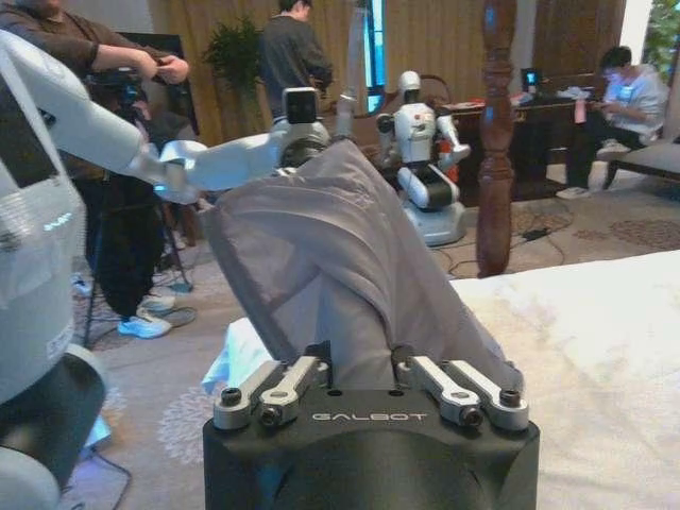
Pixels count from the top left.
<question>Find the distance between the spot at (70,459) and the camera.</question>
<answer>Around 45.1 cm.</answer>
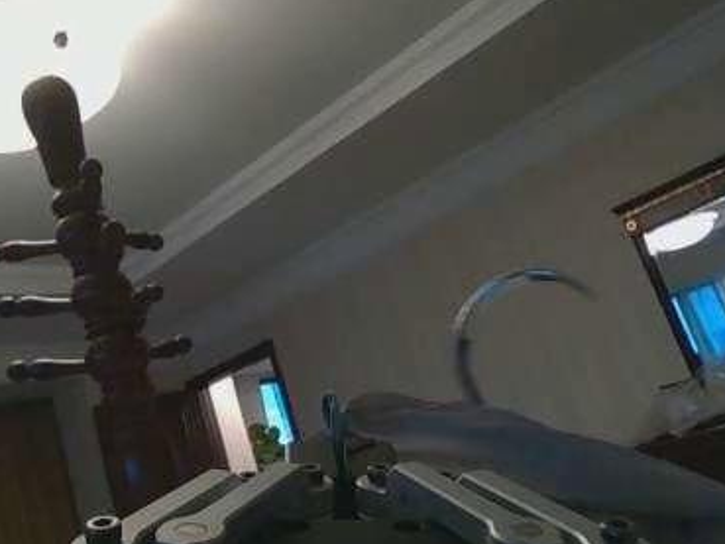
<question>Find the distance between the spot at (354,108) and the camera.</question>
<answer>Around 337.3 cm.</answer>
